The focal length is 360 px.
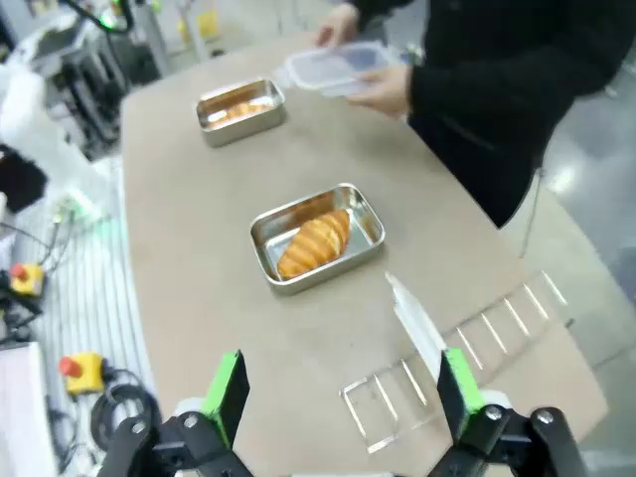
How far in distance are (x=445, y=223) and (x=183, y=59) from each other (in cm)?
280.9

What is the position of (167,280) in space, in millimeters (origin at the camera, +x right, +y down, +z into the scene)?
(-249, 53, 590)

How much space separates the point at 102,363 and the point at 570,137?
2397 millimetres

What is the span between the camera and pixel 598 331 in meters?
1.118

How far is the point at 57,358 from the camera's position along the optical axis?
25.88 inches

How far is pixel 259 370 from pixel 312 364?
7.5 cm

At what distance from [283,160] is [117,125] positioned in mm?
2083

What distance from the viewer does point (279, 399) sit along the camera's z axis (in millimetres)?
455

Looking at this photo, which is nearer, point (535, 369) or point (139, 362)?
point (535, 369)

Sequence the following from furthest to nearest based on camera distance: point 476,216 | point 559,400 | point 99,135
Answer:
point 99,135 → point 476,216 → point 559,400

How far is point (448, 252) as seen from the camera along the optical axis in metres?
0.515

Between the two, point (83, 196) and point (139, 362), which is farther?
point (83, 196)

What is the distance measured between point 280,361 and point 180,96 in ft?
2.513

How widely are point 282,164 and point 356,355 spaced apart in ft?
1.276

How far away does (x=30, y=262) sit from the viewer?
0.798 m

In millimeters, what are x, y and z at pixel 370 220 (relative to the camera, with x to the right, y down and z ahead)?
(86, -45, 530)

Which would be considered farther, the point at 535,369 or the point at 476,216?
the point at 476,216

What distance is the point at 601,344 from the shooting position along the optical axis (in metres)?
1.087

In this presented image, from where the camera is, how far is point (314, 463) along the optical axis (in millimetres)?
400

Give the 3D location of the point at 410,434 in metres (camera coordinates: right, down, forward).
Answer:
(0.121, 0.226, 0.395)

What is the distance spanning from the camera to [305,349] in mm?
486

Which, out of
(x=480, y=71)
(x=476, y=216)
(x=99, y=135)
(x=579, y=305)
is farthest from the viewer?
(x=99, y=135)

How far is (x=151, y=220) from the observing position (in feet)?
2.191
